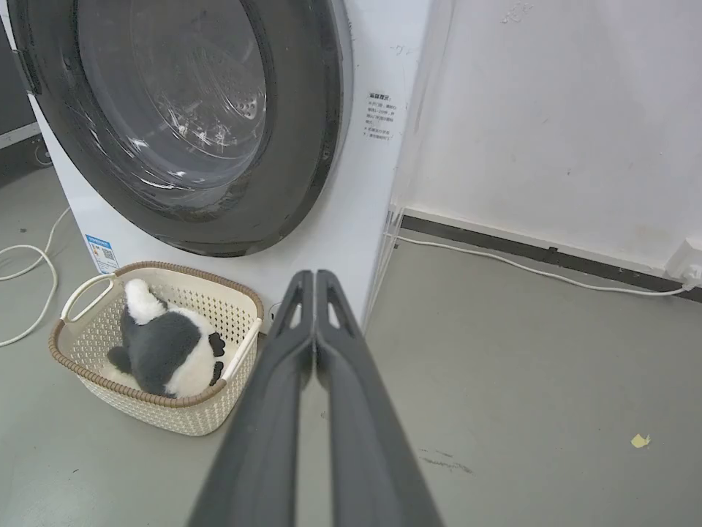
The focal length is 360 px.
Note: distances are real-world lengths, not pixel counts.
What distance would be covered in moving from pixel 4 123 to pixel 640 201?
1731 millimetres

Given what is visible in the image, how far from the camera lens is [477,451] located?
1.997ft

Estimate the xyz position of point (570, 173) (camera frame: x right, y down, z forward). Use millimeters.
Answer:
(500, -208, 880)

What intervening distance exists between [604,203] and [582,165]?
0.112 metres

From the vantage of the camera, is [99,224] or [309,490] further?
[99,224]

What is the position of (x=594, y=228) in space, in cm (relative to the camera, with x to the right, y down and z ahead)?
(58.8, -8.6, 94.1)

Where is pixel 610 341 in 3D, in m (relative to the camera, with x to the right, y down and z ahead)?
(0.555, 0.167, 0.832)

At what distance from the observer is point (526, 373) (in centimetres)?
74.0

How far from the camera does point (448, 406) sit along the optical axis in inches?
26.12

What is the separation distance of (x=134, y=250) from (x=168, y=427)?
1.113 feet

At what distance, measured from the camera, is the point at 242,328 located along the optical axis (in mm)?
645

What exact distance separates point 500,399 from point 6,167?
1.697m

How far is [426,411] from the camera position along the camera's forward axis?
2.133ft

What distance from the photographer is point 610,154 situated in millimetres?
835

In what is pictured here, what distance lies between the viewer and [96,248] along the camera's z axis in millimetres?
691

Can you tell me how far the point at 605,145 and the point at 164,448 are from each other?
1.040 meters

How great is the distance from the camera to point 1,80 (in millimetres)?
905

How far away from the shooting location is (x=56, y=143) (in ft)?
1.791

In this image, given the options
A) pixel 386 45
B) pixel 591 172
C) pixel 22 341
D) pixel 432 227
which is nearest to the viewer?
pixel 386 45

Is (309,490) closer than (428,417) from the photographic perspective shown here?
Yes

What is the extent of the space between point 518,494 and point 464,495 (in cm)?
8.2

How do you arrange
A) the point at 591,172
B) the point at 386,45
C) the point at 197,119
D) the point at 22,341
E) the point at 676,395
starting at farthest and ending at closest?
the point at 591,172 > the point at 676,395 > the point at 22,341 > the point at 197,119 > the point at 386,45

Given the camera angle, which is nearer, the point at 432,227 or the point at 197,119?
the point at 197,119
